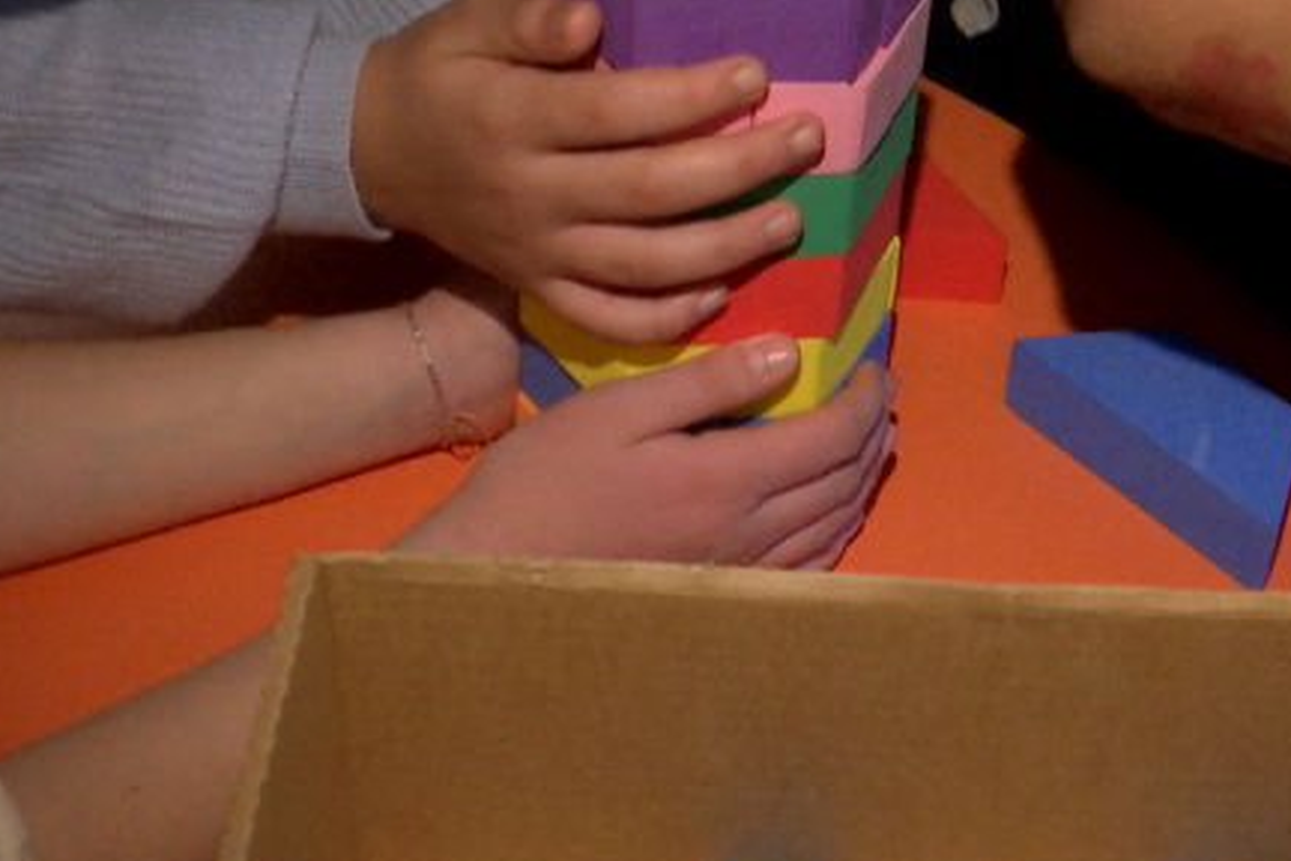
### What's the z-distance of the yellow foam block at pixel (667, 354) from the camera (metres)? Leave out the unit.
0.779

### How far away does the pink foam block at pixel (856, 97) sit from the point where this was shot (metres)? Leave out the unit.
0.740

### The surface at (22, 216) is how far from the camera (metres)? Leave out the unit.
0.787

### how far away is the light blue foam block at pixel (1169, 434) from the camera in this shot
(in metres) Leave out the unit.
0.787

### Any idea how far the pink foam block at pixel (856, 97) is from the light blue foam block at pixel (1169, 434) (metres)? Leave out the unit.
0.137

### Where along the depth axis is the surface at (174, 318), counting from the camera (metres)? Leave out the unit.
0.812

### Is the surface at (658, 186) more than 1 m from where the picture was taken? Reply YES or NO.
NO.

